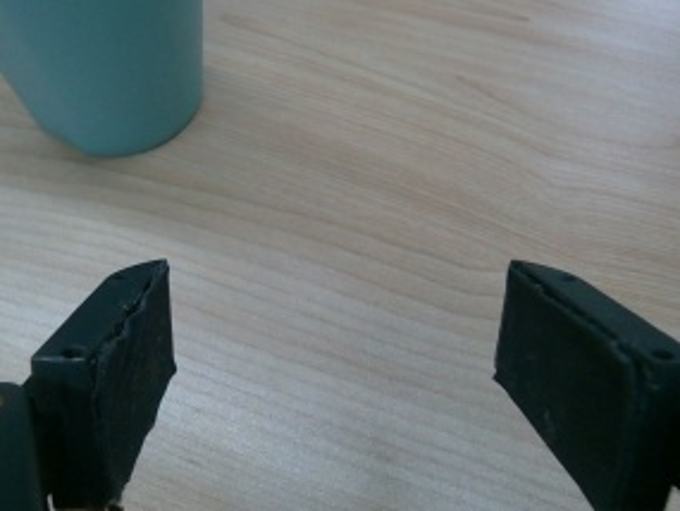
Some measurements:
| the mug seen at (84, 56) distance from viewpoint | 15.4 cm |
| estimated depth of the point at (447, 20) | 26.1 cm |
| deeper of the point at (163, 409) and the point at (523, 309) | the point at (163, 409) |
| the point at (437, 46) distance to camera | 24.9 cm |
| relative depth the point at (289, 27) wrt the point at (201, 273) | 7.4 cm |
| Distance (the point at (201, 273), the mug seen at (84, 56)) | 7.8 cm |
